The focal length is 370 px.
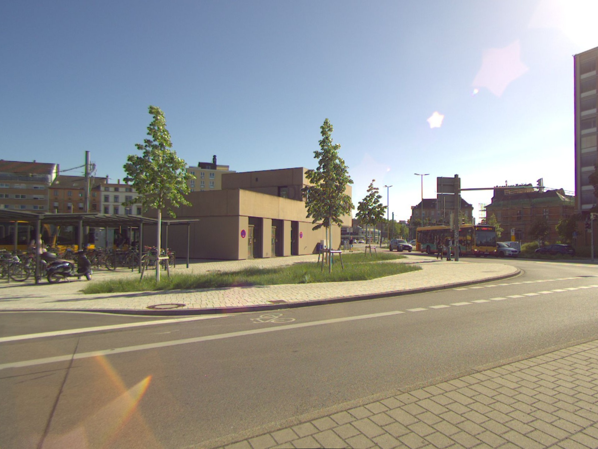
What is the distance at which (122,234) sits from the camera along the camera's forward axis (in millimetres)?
28148

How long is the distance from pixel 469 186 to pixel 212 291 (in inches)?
919

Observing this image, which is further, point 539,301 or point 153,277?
point 153,277

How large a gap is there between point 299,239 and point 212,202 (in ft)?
31.5

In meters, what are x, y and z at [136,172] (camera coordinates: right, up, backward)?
(-5.52, 1.69, -12.90)

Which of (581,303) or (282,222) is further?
(282,222)

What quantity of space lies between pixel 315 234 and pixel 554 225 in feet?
202

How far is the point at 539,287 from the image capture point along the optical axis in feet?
33.2

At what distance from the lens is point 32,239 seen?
18.4 meters

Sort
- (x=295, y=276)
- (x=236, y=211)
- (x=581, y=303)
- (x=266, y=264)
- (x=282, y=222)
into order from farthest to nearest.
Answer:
(x=282, y=222) > (x=236, y=211) > (x=266, y=264) > (x=295, y=276) > (x=581, y=303)

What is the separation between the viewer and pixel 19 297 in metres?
9.70

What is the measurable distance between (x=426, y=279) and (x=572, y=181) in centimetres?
7964

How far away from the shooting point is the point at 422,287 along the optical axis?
10.5 meters

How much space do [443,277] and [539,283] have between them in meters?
2.85

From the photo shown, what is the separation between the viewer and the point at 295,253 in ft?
95.7

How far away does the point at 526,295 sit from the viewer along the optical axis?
8.95 meters

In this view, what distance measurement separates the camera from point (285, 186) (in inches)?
1309

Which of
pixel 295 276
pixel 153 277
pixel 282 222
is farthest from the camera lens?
pixel 282 222

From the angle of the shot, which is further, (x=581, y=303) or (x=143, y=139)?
(x=143, y=139)

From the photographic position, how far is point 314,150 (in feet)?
49.0

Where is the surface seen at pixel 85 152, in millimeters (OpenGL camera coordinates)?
(-14232, 4598, -25563)

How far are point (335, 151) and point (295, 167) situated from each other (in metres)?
18.4

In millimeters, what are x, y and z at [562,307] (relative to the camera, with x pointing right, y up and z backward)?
(5313, -1616, -7119)
